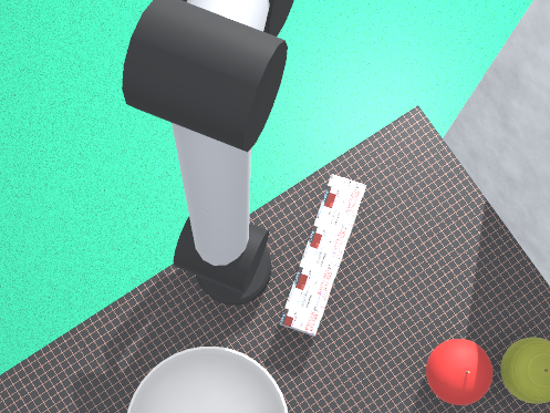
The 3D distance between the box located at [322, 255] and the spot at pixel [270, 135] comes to 1097 mm.
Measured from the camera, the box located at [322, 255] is 868 mm away.
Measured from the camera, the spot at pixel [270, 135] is 1931 mm away.
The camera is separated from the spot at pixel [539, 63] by 931 mm.
